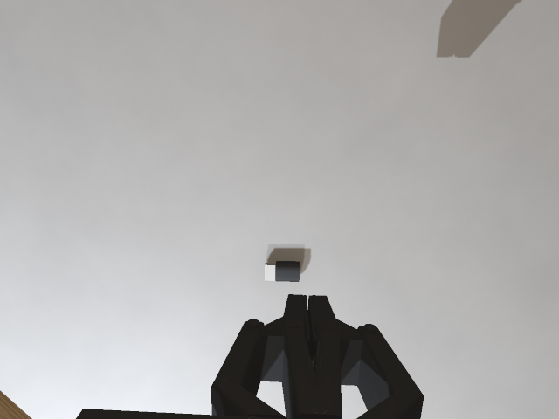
### Calculate the distance from the spot at pixel <151, 391> to the plug seen at <282, 271>. Measure in cm. Roughly is fine. Tell me briefly.
About 17 cm apart.

### Range to the spot at pixel <41, 369>? Measure in cm. Roughly is fine. Tell me briefly.
Maybe 30 cm.

### Taking depth into account, what's the distance between the spot at pixel <128, 343> and the spot at pixel <1, 291>? Measure in cm. Roughly is fine. Tell me briefly.
About 11 cm.

